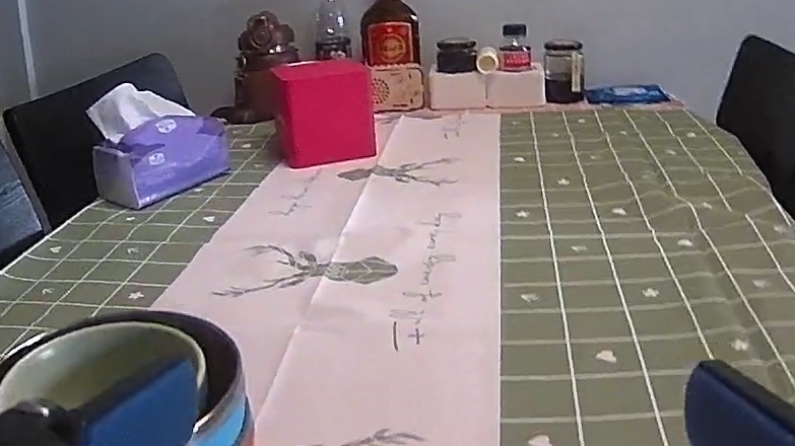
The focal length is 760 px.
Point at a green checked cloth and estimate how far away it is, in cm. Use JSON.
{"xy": [650, 252], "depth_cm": 68.5}
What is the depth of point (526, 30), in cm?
127.5
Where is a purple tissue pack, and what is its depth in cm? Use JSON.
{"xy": [164, 156], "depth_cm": 88.8}
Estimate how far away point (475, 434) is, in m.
0.448
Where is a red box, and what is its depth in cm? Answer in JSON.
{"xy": [323, 101], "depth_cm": 98.0}
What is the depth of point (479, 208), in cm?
81.6
